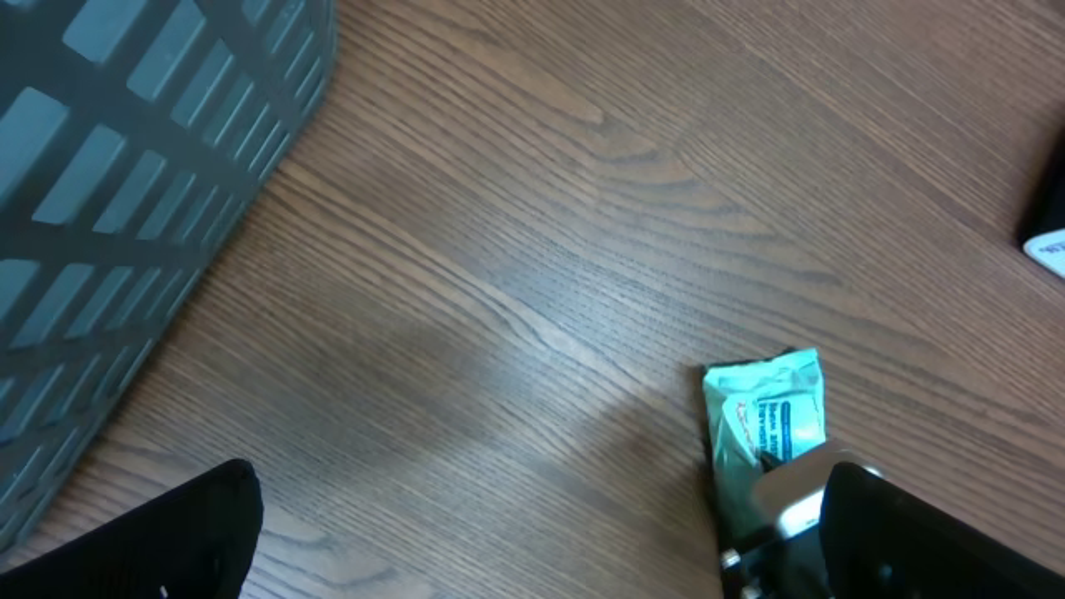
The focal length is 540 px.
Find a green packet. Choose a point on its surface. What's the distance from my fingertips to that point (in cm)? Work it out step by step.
Where the fingertips would meet: pixel (529, 492), depth ≈ 9.5 cm
Green packet: pixel (762, 393), depth ≈ 31.6 cm
Ahead = object depth - fingertip depth = 31.6 - 9.5 = 22.1 cm
Right of the fingertips ≈ 13.5 cm
Down from the fingertips ≈ 2.0 cm
Distance = √(ahead² + right² + down²) = √(22.1² + 13.5² + 2.0²) = 26.0 cm
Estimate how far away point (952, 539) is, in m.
0.066
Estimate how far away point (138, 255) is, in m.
0.172
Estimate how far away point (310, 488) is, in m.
0.288
